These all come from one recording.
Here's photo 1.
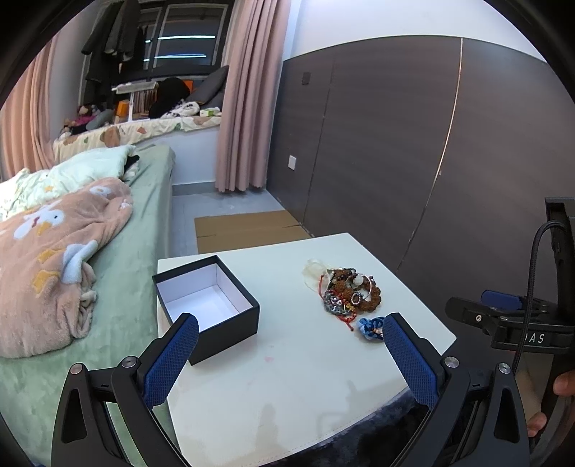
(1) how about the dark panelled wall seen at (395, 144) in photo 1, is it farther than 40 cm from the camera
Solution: yes
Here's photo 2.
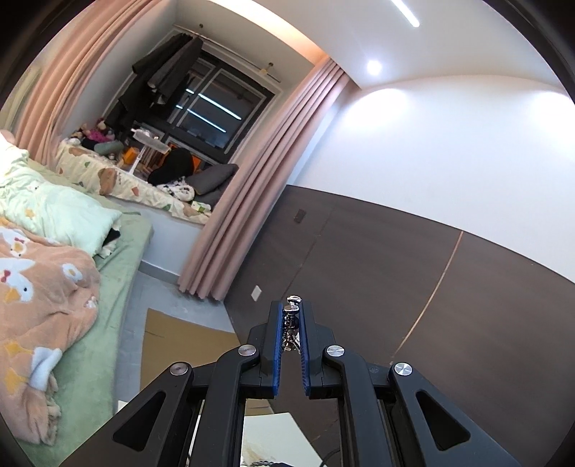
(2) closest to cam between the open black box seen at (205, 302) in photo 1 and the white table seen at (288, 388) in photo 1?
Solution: white table
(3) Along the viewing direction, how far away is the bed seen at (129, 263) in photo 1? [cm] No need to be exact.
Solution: 34
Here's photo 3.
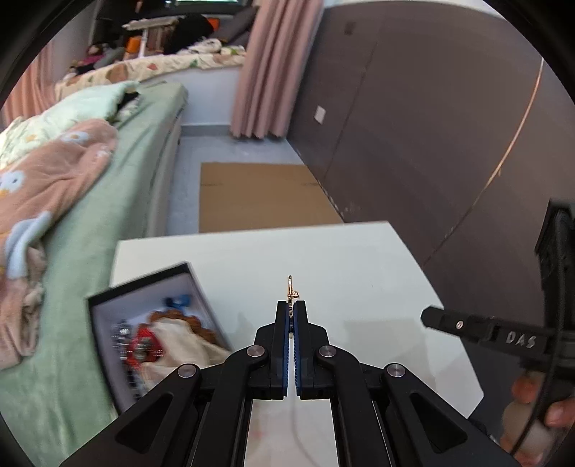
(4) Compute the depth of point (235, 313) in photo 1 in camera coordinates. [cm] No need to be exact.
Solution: 31
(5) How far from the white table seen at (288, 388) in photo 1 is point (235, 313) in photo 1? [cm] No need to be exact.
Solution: 13
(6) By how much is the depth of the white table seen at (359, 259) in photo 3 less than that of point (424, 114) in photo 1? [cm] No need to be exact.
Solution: 26
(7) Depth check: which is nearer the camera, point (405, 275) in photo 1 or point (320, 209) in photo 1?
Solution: point (405, 275) in photo 1
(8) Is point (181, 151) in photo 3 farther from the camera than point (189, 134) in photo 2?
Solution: no
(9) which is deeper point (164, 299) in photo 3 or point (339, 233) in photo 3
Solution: point (339, 233) in photo 3
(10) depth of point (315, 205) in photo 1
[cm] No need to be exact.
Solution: 128
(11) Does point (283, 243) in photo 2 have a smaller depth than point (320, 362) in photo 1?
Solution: no
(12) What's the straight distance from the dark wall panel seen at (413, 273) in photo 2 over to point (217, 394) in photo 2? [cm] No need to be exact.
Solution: 86
